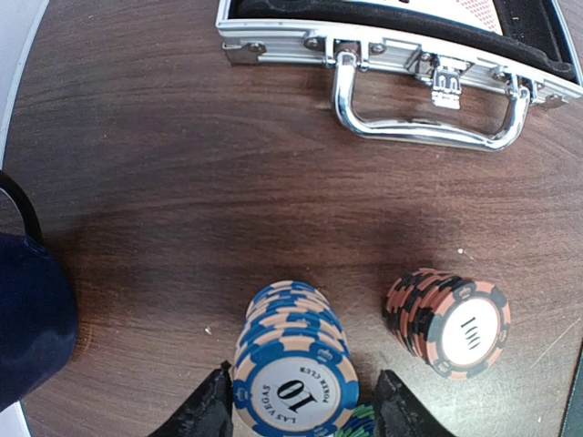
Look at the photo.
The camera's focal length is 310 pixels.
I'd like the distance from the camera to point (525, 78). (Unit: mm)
116 mm.

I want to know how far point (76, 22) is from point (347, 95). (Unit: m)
0.188 m.

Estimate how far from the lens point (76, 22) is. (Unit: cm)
13.5 cm.

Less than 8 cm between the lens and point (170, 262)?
No.

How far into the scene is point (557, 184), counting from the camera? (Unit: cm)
14.5 cm.

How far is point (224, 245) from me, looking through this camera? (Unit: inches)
5.4 in.

